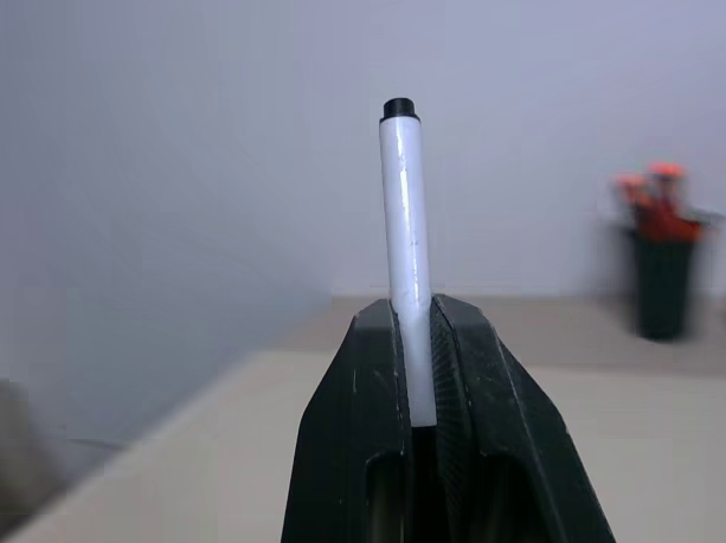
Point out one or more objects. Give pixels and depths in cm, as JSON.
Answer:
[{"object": "white marker", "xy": [402, 221], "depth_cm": 10.0}]

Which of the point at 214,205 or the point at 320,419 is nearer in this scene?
the point at 320,419

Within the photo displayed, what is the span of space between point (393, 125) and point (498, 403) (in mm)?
67

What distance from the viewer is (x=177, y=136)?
2.708ft

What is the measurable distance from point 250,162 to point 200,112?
0.402 ft

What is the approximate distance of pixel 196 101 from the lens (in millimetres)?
794

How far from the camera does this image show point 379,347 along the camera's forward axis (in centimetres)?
7.5

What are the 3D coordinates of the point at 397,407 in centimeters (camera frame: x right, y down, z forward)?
(0.5, 1.8, 6.3)

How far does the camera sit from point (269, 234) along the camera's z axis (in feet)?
2.704

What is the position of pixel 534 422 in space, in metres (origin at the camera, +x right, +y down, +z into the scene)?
(0.023, 0.020, 0.061)

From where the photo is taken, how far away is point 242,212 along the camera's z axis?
2.718 feet

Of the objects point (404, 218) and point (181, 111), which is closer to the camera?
point (404, 218)

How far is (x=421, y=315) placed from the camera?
0.308ft

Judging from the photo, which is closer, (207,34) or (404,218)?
(404,218)

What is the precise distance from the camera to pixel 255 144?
781 mm

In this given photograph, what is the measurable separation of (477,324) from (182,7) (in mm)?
865

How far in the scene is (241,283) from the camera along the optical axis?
0.881 m

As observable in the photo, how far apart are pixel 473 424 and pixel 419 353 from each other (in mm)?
31
